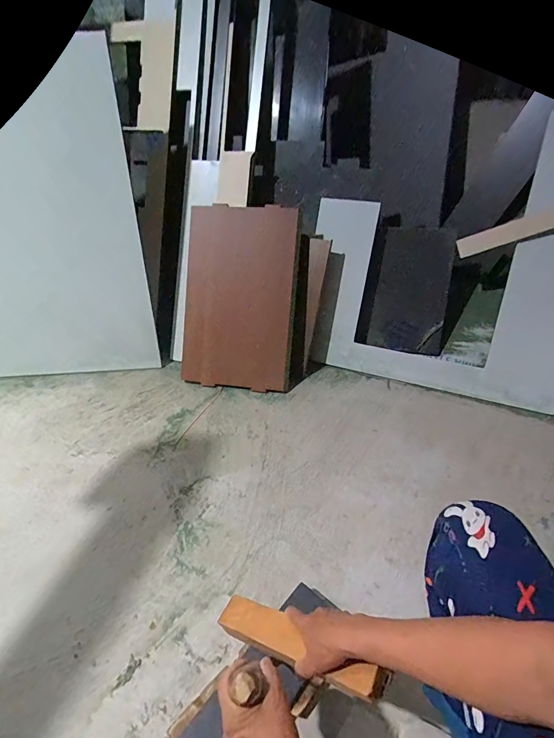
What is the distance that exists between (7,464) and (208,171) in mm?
962

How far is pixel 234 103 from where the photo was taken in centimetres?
106.1

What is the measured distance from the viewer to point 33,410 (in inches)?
44.08

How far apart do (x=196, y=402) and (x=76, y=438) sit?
0.335 meters

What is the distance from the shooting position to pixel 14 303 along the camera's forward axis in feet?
4.103

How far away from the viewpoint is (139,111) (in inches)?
43.86

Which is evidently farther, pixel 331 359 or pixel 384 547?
pixel 331 359

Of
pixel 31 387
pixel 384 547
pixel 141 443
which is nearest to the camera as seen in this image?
pixel 384 547

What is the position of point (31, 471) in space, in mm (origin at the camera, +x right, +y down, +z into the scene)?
(-609, 254, 952)

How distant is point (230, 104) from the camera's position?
106.5 cm

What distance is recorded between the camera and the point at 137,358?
126.6cm

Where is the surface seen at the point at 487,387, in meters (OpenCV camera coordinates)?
(0.618, 0.053, 1.125)

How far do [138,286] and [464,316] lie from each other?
1.025 metres

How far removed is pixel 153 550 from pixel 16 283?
0.980 meters

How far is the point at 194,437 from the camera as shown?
1.056 meters

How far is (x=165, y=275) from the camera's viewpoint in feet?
3.989

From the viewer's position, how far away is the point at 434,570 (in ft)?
1.538

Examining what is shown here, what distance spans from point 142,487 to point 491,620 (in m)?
0.769

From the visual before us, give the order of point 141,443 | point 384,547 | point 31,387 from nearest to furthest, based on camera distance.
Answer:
point 384,547 → point 141,443 → point 31,387

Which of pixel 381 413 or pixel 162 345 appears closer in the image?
pixel 381 413

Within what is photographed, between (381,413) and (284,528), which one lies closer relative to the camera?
(284,528)

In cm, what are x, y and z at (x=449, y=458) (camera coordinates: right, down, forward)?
(44.7, 23.1, 99.8)

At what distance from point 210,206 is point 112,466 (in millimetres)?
774
